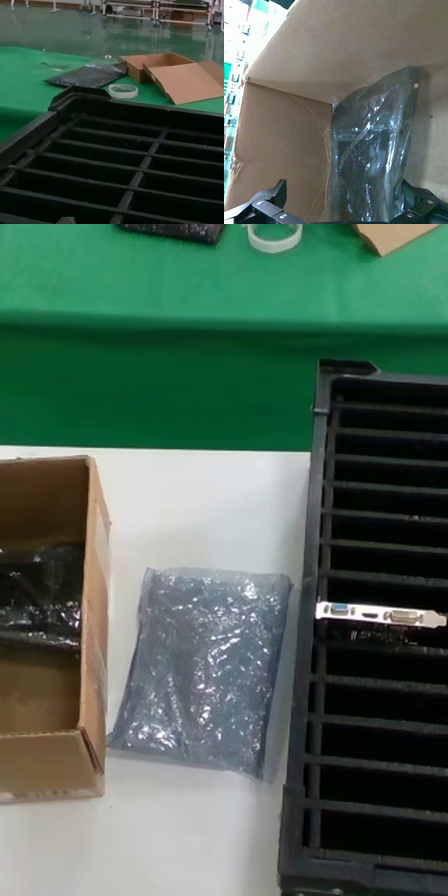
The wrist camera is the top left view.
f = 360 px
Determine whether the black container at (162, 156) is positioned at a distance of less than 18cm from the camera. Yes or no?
No
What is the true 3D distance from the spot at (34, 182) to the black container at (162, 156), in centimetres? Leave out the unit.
15.1
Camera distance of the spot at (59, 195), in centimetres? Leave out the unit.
42.3
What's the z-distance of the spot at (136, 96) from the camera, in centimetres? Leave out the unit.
109.0
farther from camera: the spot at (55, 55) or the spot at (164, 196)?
spot at (55, 55)
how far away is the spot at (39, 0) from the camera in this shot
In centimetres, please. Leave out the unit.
746.6
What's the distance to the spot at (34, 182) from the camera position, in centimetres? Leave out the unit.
43.1
